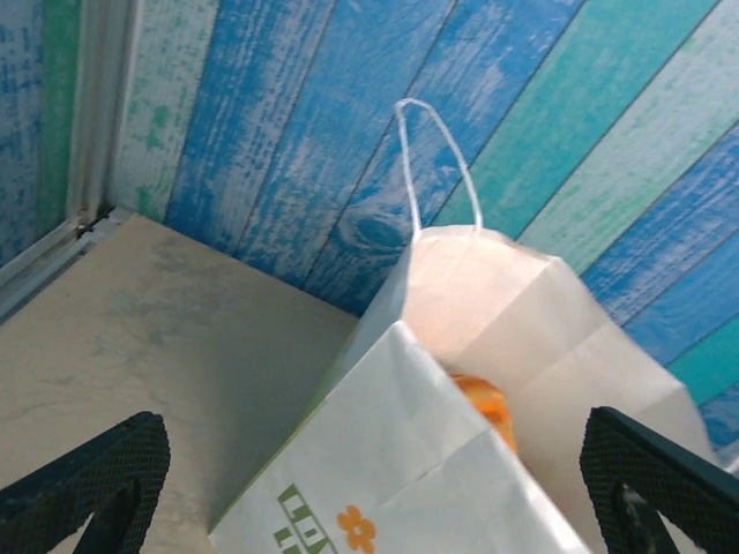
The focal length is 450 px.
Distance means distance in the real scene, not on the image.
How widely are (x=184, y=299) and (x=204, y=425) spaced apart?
145 mm

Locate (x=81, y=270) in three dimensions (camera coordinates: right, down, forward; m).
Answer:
(-0.289, -0.007, 0.444)

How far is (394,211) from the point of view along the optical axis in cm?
51.7

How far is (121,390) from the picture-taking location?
0.380 metres

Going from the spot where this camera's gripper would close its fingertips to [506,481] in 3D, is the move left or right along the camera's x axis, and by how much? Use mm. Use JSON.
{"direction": "right", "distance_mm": 50}

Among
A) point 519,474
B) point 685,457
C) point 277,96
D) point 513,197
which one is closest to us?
point 685,457

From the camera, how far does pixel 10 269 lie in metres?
0.429

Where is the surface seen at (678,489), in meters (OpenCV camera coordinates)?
(0.046, 0.032, 0.066)

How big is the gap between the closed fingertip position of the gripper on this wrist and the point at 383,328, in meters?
0.105

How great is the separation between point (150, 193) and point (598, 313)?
0.496 metres

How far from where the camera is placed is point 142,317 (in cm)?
43.8

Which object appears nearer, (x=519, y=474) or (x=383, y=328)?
(x=519, y=474)

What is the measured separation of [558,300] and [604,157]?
0.222 m

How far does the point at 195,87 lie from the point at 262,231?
17.3 cm

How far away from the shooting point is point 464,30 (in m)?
0.403

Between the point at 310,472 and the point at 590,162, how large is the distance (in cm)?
40.3

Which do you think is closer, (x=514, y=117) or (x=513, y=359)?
(x=513, y=359)

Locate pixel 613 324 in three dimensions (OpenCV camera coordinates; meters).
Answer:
(0.156, 0.031, 0.289)

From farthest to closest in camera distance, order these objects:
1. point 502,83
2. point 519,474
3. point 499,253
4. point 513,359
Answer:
point 502,83
point 513,359
point 499,253
point 519,474

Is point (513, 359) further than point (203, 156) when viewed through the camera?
No

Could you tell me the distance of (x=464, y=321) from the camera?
361mm

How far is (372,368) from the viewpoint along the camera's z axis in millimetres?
202

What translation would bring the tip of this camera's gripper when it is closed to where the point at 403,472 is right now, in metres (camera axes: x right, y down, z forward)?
(0.014, 0.053, 0.104)

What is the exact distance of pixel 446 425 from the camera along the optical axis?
181mm

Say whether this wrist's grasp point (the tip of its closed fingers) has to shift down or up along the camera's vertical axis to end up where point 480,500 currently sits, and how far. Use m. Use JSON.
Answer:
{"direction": "down", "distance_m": 0.054}

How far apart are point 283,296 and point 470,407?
15.82 inches

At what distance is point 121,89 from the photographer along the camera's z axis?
1.515 ft
